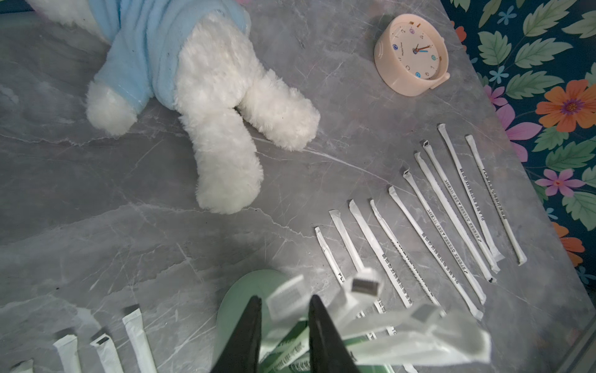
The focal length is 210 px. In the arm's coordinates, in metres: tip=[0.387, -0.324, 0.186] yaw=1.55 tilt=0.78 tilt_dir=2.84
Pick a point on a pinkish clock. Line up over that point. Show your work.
Pinkish clock: at (411, 55)
Where the gripper would land: (251, 271)
Error right in the picture ≈ 0.253 m
Error up in the picture ≈ 0.324 m
Picture right, in the arm's axes = (cos(yaw), sin(yaw)) = (cos(1.55), sin(1.55)) = (0.021, 1.000)
Picture up, in the arm's axes = (-sin(yaw), cos(yaw)) = (-1.000, 0.021)
Move = error right × picture right + error up × picture up = 0.253 × (0.021, 1.000) + 0.324 × (-1.000, 0.021) = (-0.319, 0.260) m
Goal = tip + move = (0.387, -0.324) + (-0.319, 0.260) = (0.068, -0.064) m
Distance to move = √((-0.319)² + 0.260²) = 0.412 m
Lined up before the move (within 0.02 m)? 0.412 ≥ 0.02, so no
